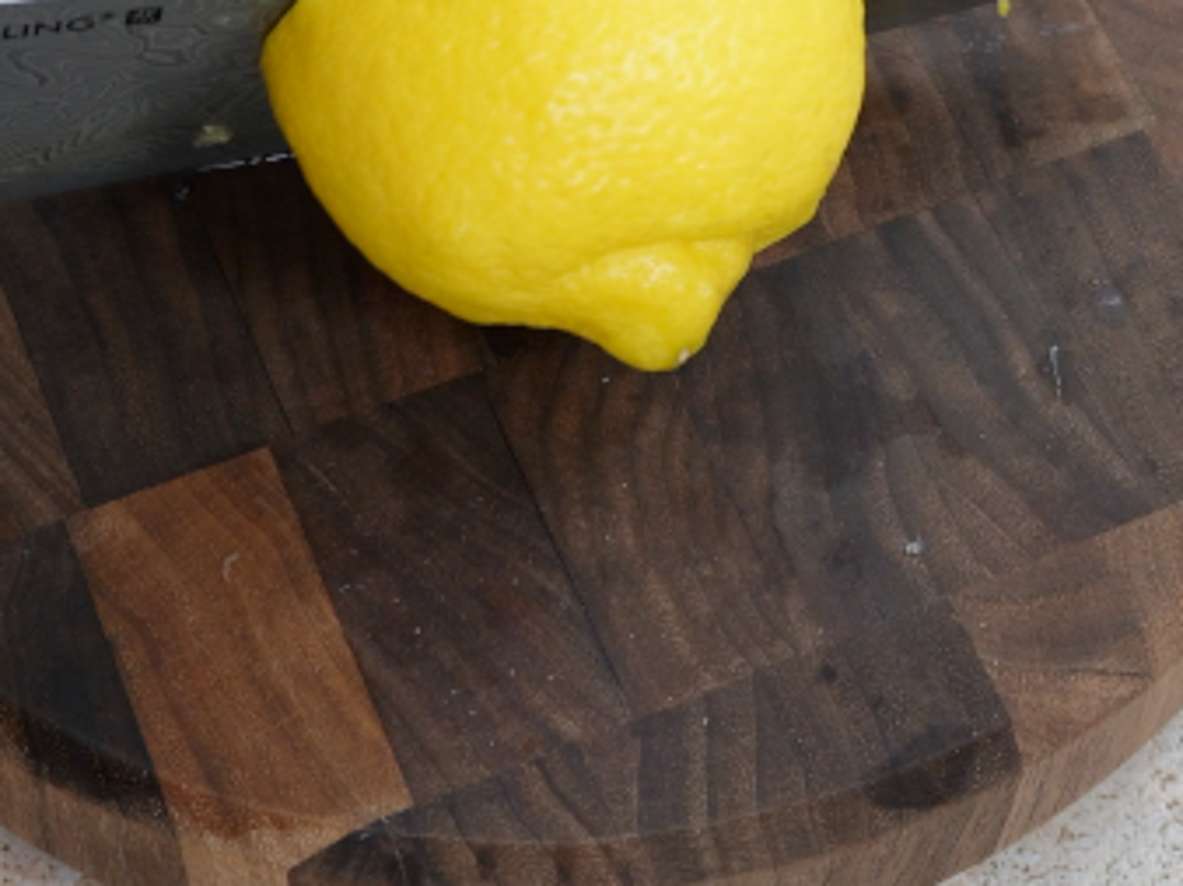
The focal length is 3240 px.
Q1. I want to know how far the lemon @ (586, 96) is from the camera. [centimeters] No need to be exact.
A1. 36 centimeters

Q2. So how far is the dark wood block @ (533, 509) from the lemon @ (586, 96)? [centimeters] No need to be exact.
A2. 5 centimeters

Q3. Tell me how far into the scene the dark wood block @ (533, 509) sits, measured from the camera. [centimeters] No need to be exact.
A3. 38 centimeters

